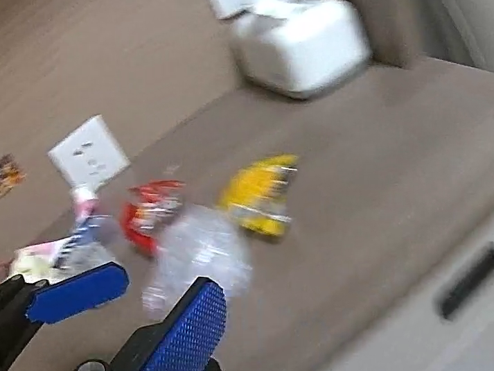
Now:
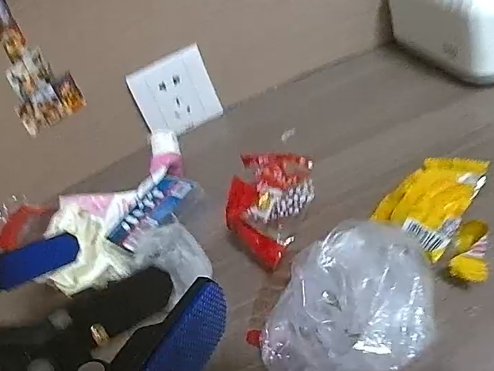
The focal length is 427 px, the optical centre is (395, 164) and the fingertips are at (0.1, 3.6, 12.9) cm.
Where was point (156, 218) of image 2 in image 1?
[82, 244]
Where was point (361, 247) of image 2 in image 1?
[192, 224]
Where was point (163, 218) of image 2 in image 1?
[86, 243]
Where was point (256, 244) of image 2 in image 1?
[144, 243]
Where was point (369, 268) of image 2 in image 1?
[198, 237]
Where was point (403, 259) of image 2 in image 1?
[224, 228]
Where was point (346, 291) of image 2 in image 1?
[184, 255]
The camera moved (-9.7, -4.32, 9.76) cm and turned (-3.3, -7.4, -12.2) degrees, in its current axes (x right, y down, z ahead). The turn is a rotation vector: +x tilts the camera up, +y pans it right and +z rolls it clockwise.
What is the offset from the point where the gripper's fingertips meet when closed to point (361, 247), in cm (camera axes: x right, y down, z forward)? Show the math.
Match in image 1: (192, 224)
Lens distortion: too large to triangulate
Depth ≈ 20.5 cm
Right of the camera = (x - centre x) × depth / focal length = (361 - 395) × 20.5 / 427 = -1.6 cm
Down from the camera = (y - centre y) × depth / focal length = (247 - 164) × 20.5 / 427 = 4.0 cm
From the fingertips = (right, down, depth) - fingertips = (-1.6, 4.0, 20.5) - (0.1, 3.6, 12.9) = (-1.7, 0.4, 7.6) cm
Is that point where the fingertips would close? no
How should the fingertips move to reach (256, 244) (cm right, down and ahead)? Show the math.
Match in image 1: (144, 243)
Lens distortion: large, but it mostly cancels out here
Without the rotation = (144, 243) rotated by (3.3, 7.4, 12.2) degrees = (207, 168)
Parallax in y = 168 - 244 = -76 px
Pixels from centre = 168 - 164 = 4 px
Depth = (focal length × move down - pixels from centre × move ahead) / parallax = (427 × (-4.32) - 4 × 9.76) / (-76) = (-1844.64 - 39.04) / (-76) = -1883.68 / (-76) = 24.8 cm
Right of the camera ≈ -8.5 cm
Down from the camera ≈ 4.9 cm
From the fingertips = (right, down, depth) - fingertips = (-8.5, 4.9, 24.8) - (0.1, 3.6, 12.9) = (-8.6, 1.3, 11.9) cm
Is that point where the fingertips would close? no
